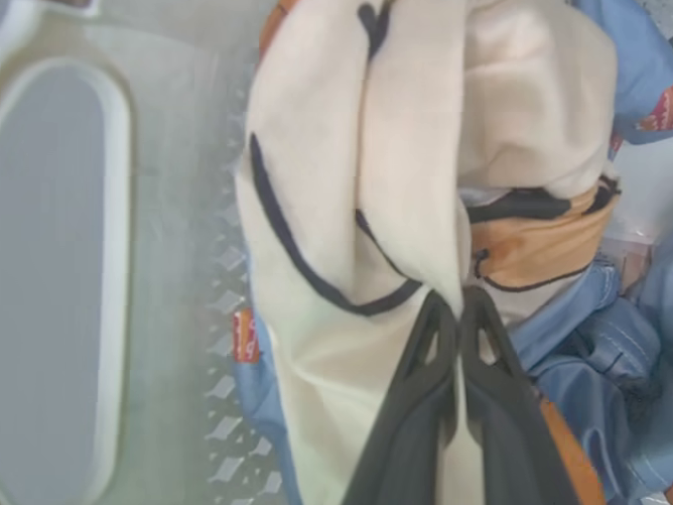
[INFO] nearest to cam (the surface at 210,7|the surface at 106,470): surface at 210,7
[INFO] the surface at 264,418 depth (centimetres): 15.0
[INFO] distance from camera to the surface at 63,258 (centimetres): 31.7
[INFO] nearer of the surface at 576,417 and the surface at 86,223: surface at 576,417
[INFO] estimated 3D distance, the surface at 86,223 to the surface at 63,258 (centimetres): 2.7
